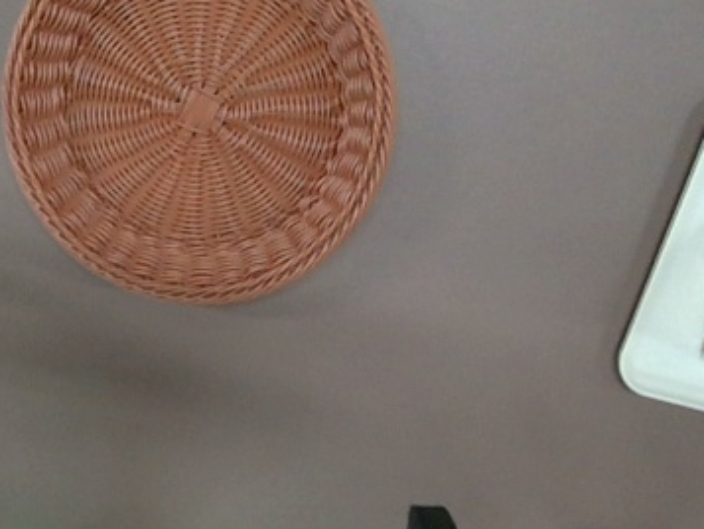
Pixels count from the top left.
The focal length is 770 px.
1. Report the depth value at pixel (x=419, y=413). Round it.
~69 cm.
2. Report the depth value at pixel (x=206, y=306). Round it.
~65 cm.
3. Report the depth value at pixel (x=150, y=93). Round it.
~59 cm.
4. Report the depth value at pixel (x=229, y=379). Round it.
~66 cm.
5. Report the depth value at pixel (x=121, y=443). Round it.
~67 cm.
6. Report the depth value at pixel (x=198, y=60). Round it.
~59 cm.
